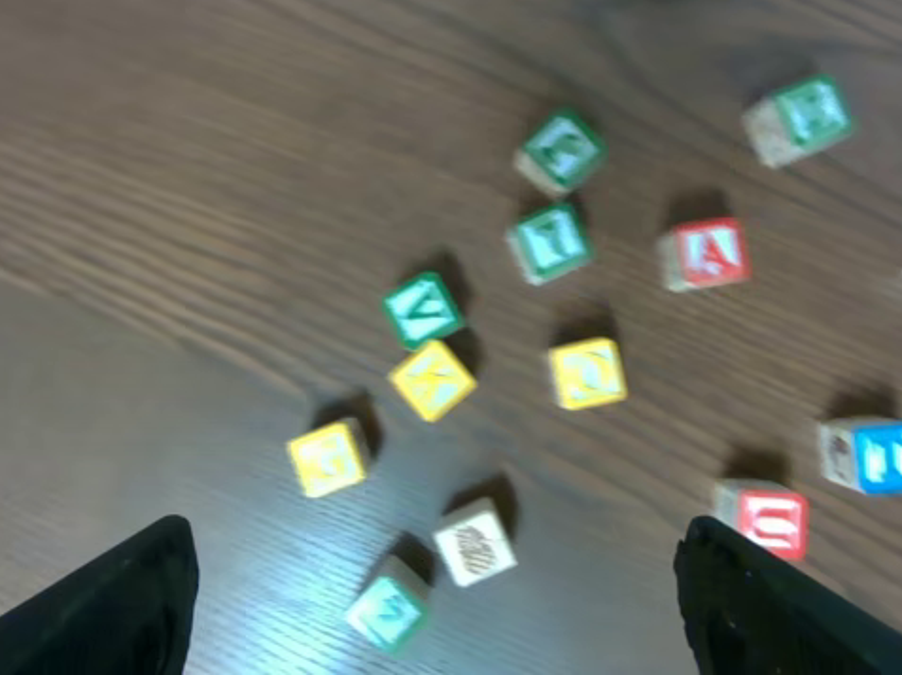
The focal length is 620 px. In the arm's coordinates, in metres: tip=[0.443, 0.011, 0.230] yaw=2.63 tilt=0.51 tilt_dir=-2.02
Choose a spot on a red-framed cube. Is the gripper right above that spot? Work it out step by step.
Red-framed cube: at (702, 248)
Spot straight below the gripper: (444, 422)
Offset right in the image ≈ 0.124 m
Offset up in the image ≈ 0.087 m
Image right, in the arm's axes = (cos(yaw), sin(yaw)) = (cos(2.63), sin(2.63)) = (-0.872, 0.490)
Image up, in the arm's axes = (-sin(yaw), cos(yaw)) = (-0.490, -0.872)
Move = offset right × image right + offset up × image up = 0.124 × (-0.872, 0.490) + 0.087 × (-0.490, -0.872) = (-0.151, -0.015) m
New position = tip + move = (0.443, 0.011) + (-0.151, -0.015) = (0.292, -0.004) m
Distance to move = √((-0.151)² + (-0.015)²) = 0.152 m
Lined up (within 0.02 m)? 0.152 ≥ 0.02, so no
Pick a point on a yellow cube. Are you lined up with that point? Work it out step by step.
Yellow cube: at (433, 382)
Spot straight below the gripper: (444, 422)
Offset right in the image ≈ -0.006 m
Offset up in the image ≈ 0.022 m
Image right, in the arm's axes = (cos(yaw), sin(yaw)) = (cos(2.63), sin(2.63)) = (-0.872, 0.490)
Image up, in the arm's axes = (-sin(yaw), cos(yaw)) = (-0.490, -0.872)
Move = offset right × image right + offset up × image up = -0.006 × (-0.872, 0.490) + 0.022 × (-0.490, -0.872) = (-0.006, -0.022) m
New position = tip + move = (0.443, 0.011) + (-0.006, -0.022) = (0.437, -0.011) m
Distance to move = √((-0.006)² + (-0.022)²) = 0.023 m
Lined up (within 0.02 m)? 0.023 ≥ 0.02, so no
